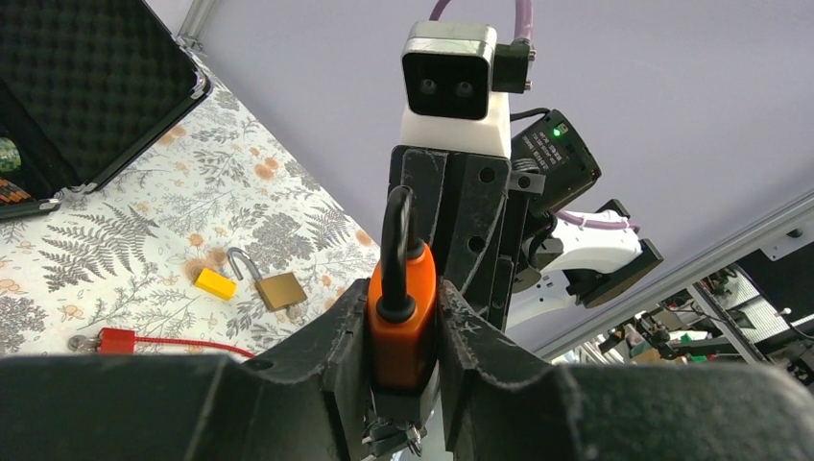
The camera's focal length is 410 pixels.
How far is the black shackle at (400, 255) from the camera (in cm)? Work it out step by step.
Physical size ≈ 3.7 cm
Edges: (393, 322), (408, 188)
Size in pixels = √((408 - 393)² + (322 - 188)²) = 135 px
Depth = focal length · physical size / size in pixels = 410 · 3.7 / 135 = 11.2 cm
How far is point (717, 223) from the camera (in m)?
0.703
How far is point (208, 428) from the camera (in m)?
0.035
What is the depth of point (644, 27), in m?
0.638
